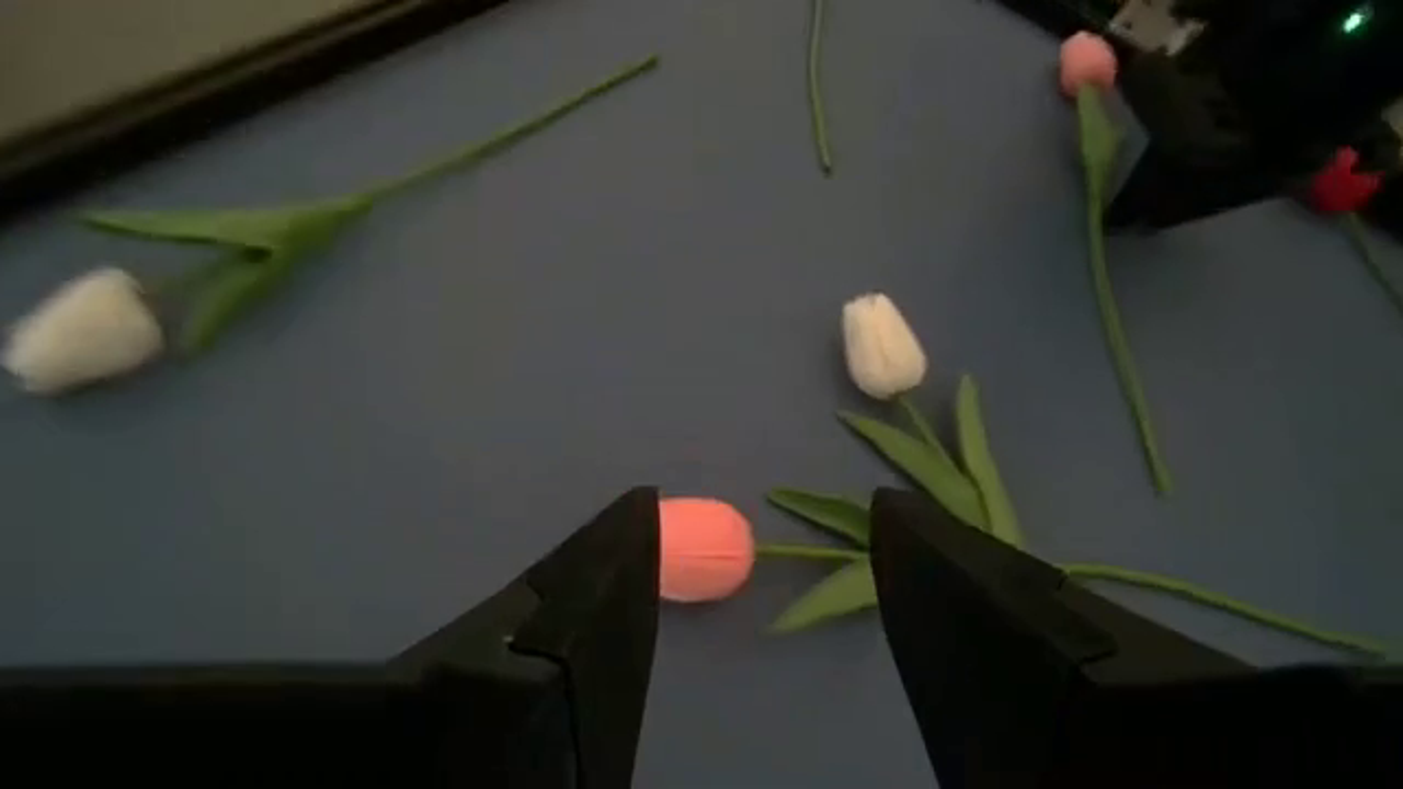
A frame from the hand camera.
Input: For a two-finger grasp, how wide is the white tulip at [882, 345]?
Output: Approx. 32 mm.
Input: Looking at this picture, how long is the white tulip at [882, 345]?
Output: Approx. 46 mm.
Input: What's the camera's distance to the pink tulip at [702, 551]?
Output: Approx. 237 mm.
